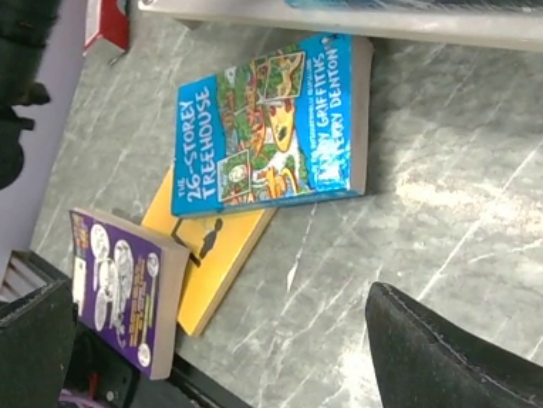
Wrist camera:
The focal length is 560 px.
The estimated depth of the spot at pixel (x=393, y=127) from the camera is 43.2 centimetres.
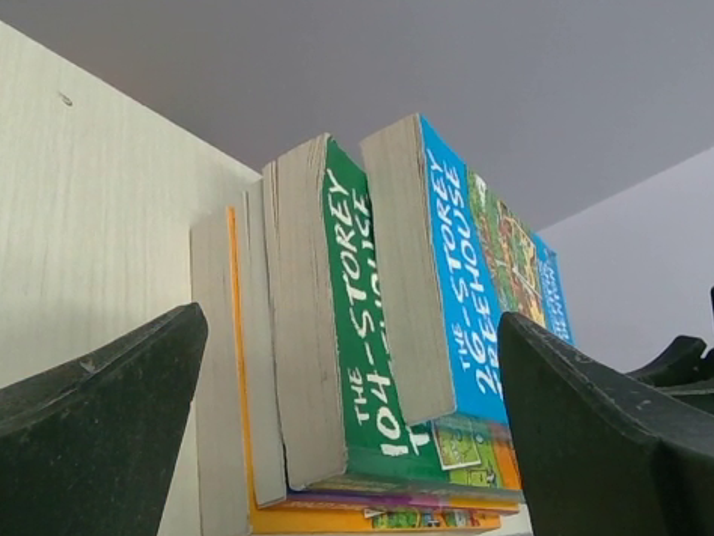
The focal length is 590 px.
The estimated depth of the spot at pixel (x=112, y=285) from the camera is 21.7 centimetres.
